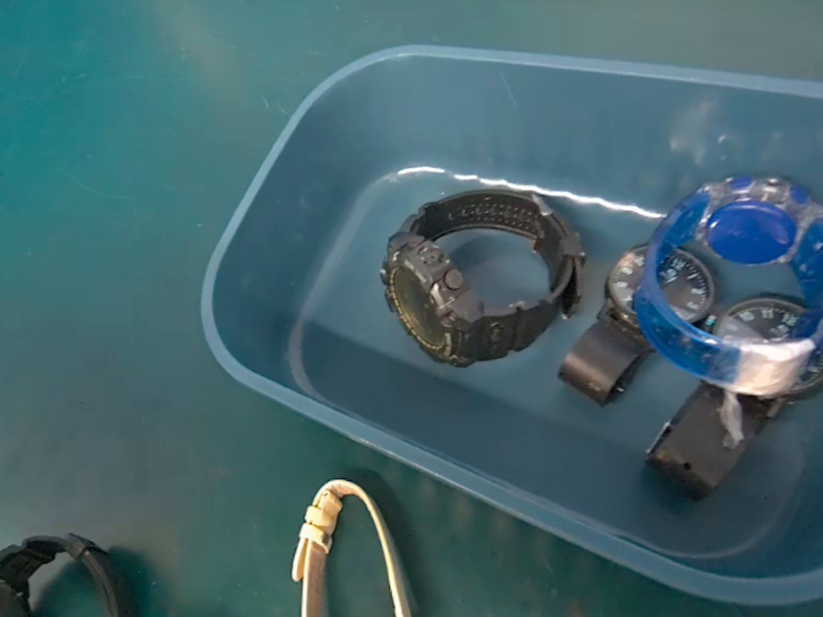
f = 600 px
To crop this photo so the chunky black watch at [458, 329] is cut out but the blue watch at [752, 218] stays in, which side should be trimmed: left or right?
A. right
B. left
B. left
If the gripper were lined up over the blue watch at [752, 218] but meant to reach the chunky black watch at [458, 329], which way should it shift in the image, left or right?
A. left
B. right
A. left
